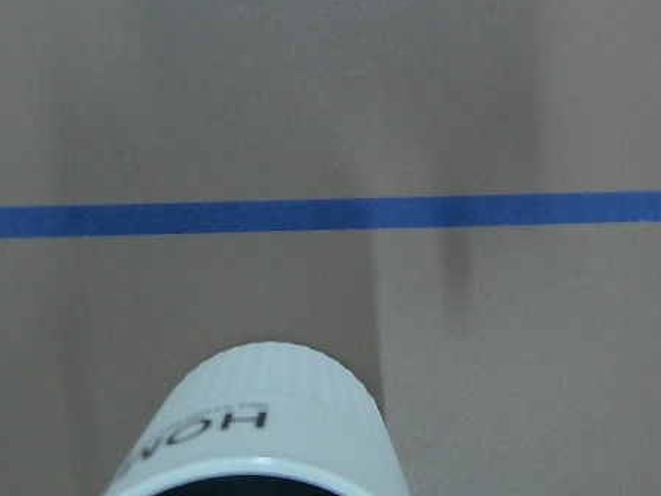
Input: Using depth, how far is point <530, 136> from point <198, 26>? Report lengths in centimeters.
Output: The 3D distance between point <530, 136> and point <198, 26> comes to 11.1 cm.
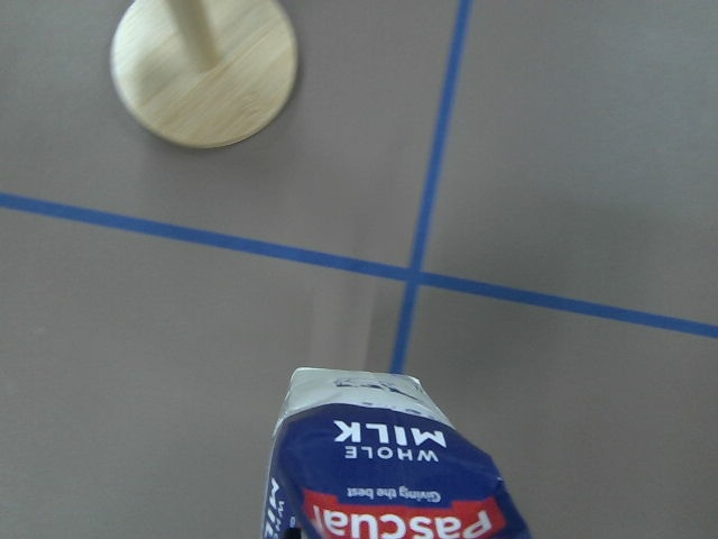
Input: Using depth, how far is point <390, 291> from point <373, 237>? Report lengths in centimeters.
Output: The 3D distance between point <390, 291> and point <373, 237> comes to 4.2 cm.
